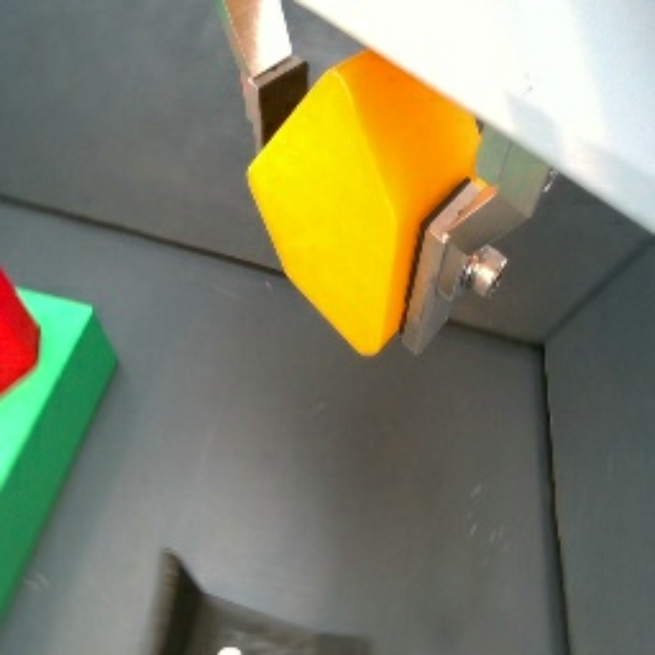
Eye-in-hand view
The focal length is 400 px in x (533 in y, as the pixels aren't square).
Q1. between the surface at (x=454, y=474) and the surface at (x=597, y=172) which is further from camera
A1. The surface at (x=454, y=474) is more distant.

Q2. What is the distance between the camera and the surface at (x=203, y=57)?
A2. Approximately 0.357 m.

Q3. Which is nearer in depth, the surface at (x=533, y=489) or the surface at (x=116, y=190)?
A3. The surface at (x=533, y=489) is closer to the camera.

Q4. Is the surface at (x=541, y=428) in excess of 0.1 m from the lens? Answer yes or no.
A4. yes

